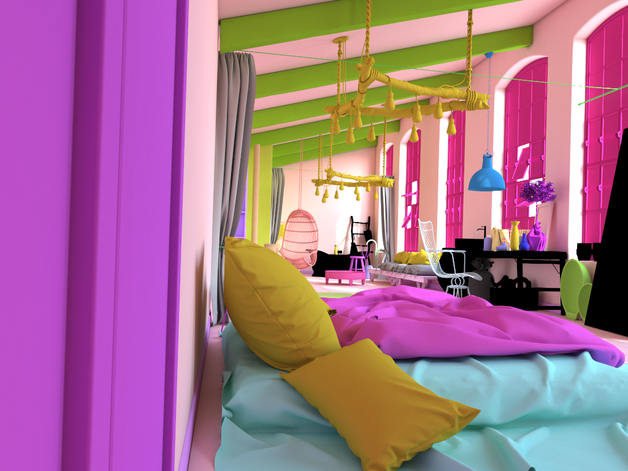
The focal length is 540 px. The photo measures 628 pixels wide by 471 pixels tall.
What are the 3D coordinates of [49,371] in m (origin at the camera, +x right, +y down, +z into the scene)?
(-0.20, 0.10, 0.41)

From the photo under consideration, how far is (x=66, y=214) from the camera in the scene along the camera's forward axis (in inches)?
17.3

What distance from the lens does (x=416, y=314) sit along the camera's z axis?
3.22 m

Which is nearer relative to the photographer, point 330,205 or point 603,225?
point 603,225

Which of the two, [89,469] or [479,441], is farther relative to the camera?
[479,441]

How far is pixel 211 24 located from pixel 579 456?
3.02 meters

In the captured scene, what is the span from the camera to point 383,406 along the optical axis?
6.42 feet

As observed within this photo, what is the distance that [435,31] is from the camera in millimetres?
7190

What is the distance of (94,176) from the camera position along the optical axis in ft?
1.49

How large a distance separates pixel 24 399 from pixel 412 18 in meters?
5.94

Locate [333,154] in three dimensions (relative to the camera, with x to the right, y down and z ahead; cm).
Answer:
(56, -253, 1573)

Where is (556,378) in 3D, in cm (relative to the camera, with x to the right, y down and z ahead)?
(112, 63, 251)

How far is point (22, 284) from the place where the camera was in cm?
35

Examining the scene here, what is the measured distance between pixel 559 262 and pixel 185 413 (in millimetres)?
6265

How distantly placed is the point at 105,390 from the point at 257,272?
5.90 feet

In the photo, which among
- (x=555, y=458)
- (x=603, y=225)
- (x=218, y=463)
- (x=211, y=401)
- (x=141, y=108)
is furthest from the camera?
(x=603, y=225)

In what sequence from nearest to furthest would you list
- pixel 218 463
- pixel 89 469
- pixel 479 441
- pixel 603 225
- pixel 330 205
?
pixel 89 469, pixel 218 463, pixel 479 441, pixel 603 225, pixel 330 205

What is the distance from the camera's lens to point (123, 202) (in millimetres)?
564

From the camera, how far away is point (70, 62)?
0.44 m

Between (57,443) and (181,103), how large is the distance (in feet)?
3.26

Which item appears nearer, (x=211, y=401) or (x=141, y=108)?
(x=141, y=108)

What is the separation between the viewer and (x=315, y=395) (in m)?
2.14

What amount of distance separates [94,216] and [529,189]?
7.36m
